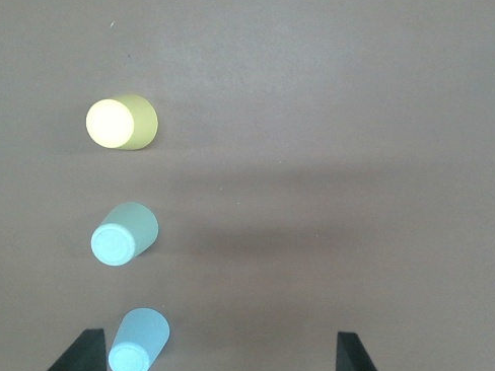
If a perception system reported the light blue cup @ column 139, row 342's side relative to the gripper in the camera view with left and right swapped by a bug, which side would it report, right or left? -> right
Would cropping away the left half of the photo leave the yellow cup @ column 122, row 124 in it? -> no
Is it false that the light blue cup @ column 139, row 342 sits right of the photo's centre? -> yes
Which half of the photo could you skip when looking for the yellow cup @ column 122, row 124, left or right? -> right
